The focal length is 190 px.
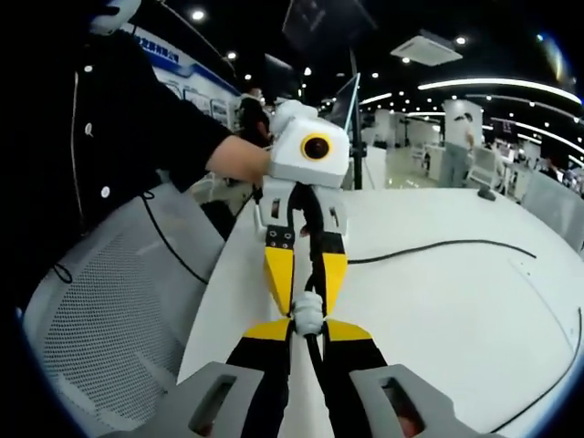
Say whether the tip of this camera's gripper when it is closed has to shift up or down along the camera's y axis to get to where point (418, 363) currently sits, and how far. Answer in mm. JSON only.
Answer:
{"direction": "down", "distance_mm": 79}

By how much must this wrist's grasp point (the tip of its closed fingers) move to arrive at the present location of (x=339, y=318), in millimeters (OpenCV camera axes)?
(44, 46, 81)

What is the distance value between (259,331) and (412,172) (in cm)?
480.5

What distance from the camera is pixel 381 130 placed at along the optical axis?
192.21 inches

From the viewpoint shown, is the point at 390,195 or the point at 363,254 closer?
the point at 363,254

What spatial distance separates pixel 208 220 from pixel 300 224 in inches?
7.79

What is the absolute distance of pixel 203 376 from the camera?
0.045 meters

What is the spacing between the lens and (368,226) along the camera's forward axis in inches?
15.57

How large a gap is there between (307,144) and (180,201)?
0.262 metres

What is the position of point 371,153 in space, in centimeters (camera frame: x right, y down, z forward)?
(75.6, -75.4, 181.3)

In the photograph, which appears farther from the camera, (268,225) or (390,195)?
(390,195)

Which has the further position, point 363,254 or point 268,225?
point 363,254

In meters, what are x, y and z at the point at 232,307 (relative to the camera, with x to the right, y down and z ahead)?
(-0.088, 0.107, 0.229)

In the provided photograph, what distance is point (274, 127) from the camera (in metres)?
0.181

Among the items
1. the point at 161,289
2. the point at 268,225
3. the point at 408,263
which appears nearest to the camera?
the point at 268,225

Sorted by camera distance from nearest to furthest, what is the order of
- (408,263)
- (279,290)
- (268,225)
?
1. (279,290)
2. (268,225)
3. (408,263)

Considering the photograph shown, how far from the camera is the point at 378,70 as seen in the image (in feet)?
10.600

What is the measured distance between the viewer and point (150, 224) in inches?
8.63

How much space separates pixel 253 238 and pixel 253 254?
0.181 feet

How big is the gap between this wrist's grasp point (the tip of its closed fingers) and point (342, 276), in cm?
4.0

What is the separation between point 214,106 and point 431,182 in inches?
175.75

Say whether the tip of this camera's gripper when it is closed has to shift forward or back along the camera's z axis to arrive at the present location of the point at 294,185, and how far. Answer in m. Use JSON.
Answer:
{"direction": "forward", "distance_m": 0.068}

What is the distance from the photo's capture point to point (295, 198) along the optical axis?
7.95 inches

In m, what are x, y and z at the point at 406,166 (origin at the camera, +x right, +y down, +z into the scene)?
(2.702, -1.502, 4.167)

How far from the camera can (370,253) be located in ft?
1.028

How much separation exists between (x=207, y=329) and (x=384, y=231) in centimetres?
36.0

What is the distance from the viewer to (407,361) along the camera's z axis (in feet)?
0.451
